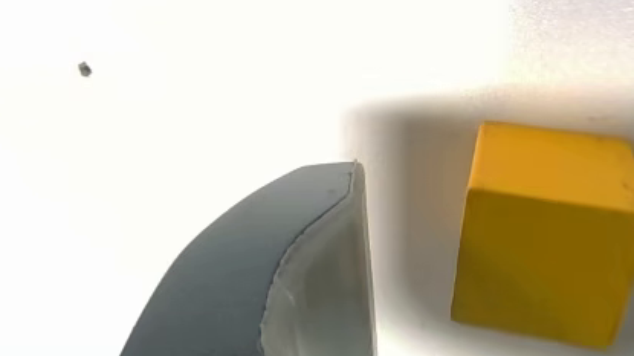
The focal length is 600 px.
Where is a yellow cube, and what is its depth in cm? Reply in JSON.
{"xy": [556, 208], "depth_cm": 13.1}
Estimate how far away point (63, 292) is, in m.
0.25
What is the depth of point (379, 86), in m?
0.17
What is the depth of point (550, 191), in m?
0.13
